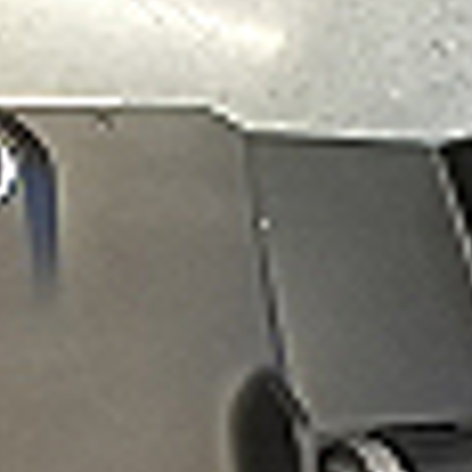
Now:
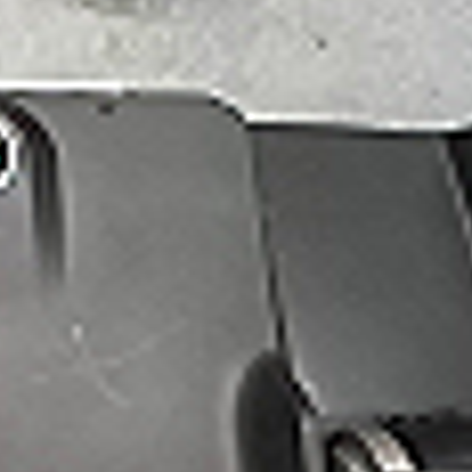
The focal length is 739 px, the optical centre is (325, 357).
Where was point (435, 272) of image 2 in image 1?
[431, 283]
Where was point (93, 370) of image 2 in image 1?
[88, 383]
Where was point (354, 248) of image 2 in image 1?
[349, 259]
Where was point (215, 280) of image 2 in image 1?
[210, 293]
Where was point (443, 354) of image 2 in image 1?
[439, 365]
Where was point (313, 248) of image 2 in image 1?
[309, 259]
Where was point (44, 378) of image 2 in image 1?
[39, 392]
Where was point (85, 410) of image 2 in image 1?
[80, 424]
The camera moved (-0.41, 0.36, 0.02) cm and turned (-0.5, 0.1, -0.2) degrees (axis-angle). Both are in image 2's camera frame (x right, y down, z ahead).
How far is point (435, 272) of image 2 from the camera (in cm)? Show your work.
In image 1: (431, 283)
Lens distortion: small
Without the rotation = (431, 283) rotated by (0.5, -0.1, 0.2) degrees = (430, 277)
Shift in x = 430 − 435 = -5 px, too small to triangulate
Estimated depth ≈ 55.8 cm
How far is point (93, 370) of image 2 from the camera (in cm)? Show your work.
In image 1: (88, 383)
Lens distortion: small
Without the rotation = (88, 383) rotated by (0.5, -0.1, 0.2) degrees = (87, 376)
Shift in x = 87 − 93 = -6 px, too small to triangulate
Estimated depth ≈ 42.0 cm
